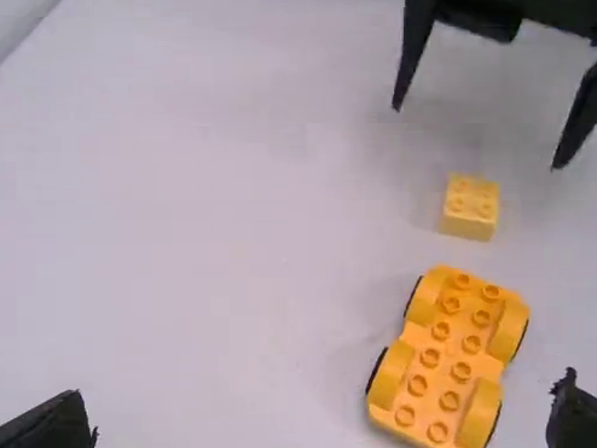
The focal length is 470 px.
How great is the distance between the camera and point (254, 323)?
0.273 meters

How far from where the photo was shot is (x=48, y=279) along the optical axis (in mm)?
303

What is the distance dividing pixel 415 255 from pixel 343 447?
0.122 meters

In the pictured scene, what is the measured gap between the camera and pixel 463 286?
0.246 m

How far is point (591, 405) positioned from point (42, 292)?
0.304 metres

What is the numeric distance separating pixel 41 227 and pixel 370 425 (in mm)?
254

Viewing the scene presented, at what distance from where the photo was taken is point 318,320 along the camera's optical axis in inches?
10.64

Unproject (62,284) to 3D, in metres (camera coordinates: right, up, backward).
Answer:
(-0.148, -0.038, -0.300)

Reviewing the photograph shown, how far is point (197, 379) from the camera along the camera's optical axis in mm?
255

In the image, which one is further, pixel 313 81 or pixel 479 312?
pixel 313 81

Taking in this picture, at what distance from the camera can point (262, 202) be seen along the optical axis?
32.7 cm

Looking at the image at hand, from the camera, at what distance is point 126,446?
23.7cm

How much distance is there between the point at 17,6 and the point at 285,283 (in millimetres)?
434

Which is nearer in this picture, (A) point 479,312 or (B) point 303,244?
(A) point 479,312

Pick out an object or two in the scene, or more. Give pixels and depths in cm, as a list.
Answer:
- block (471, 208): 28.4 cm

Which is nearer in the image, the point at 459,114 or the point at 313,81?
the point at 459,114

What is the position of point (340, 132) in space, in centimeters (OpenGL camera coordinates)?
(3.2, 7.0, -36.4)

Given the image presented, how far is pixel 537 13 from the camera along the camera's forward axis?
0.268 metres
